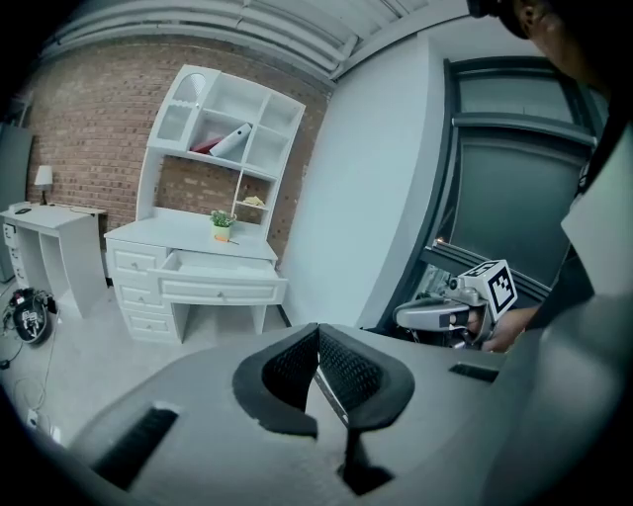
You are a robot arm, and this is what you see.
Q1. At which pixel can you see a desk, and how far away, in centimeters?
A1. (x=188, y=237), 73 cm

